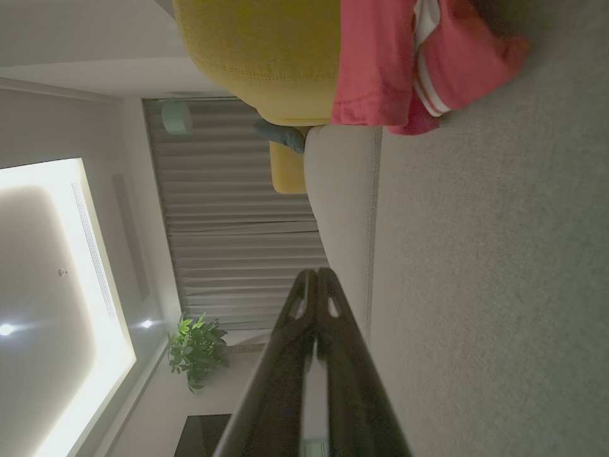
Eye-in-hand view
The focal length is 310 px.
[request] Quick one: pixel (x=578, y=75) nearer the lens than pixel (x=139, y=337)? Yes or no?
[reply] yes
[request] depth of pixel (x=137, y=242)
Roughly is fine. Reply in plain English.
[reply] 3.8 m or so.
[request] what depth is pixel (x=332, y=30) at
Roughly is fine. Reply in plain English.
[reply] Somewhere near 0.5 m.
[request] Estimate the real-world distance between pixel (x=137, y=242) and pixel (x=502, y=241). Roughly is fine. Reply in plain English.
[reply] Close to 4.2 m.
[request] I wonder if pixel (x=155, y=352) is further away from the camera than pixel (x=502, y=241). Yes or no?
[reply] yes
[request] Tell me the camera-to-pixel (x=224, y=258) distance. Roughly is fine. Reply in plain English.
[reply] That's 4.1 m.
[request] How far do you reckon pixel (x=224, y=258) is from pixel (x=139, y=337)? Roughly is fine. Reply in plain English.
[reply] Just about 1.4 m.
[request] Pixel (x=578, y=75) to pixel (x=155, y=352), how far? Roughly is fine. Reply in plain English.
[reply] Around 4.5 m, point to point.
